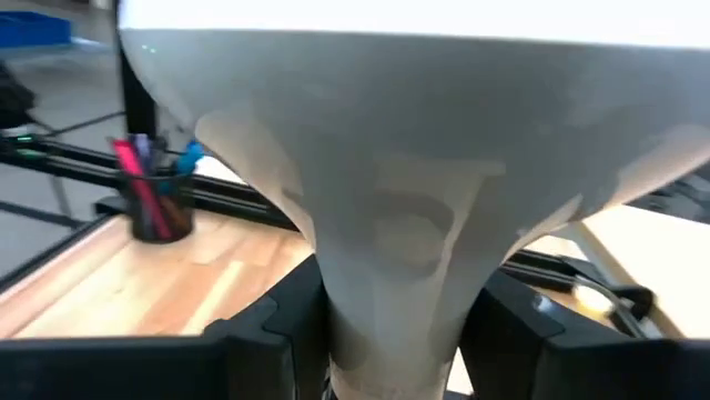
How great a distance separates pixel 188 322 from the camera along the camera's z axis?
0.353 m

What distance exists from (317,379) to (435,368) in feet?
0.092

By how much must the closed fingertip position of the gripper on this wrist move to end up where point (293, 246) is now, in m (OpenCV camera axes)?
(-0.099, 0.042, 0.381)

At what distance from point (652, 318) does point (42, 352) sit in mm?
681

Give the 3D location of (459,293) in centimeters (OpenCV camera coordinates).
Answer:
(2.0, 1.8, 6.9)

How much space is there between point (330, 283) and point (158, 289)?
37.7 cm

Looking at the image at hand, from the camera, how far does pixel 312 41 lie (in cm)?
4.1

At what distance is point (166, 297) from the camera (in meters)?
0.373

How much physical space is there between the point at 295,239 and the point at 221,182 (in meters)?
0.149

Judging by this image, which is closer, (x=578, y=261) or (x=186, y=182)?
(x=186, y=182)

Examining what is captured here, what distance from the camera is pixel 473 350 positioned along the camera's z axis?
0.278 feet

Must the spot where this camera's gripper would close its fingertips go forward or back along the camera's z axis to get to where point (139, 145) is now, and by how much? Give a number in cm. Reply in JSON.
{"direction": "forward", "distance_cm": 30.8}

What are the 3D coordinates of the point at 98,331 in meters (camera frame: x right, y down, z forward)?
(-0.238, 0.119, 0.324)

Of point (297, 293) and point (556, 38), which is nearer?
point (556, 38)

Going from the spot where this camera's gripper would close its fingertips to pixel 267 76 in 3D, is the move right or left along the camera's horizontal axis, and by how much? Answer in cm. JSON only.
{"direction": "left", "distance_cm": 2.2}

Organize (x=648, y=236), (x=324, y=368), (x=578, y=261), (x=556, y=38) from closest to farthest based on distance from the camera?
(x=556, y=38)
(x=324, y=368)
(x=578, y=261)
(x=648, y=236)

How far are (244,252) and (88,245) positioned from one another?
0.174 metres

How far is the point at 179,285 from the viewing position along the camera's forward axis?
39.1 centimetres

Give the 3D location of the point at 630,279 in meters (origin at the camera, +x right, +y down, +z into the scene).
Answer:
(0.440, 0.125, 0.572)

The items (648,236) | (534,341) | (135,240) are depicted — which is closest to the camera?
(534,341)

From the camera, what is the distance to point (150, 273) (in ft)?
1.293

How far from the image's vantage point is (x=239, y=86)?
0.152 ft

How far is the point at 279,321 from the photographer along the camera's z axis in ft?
0.205

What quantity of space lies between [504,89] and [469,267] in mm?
34

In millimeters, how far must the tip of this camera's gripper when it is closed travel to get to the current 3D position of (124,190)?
427

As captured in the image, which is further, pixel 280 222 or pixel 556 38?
pixel 280 222

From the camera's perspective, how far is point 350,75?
0.041 m
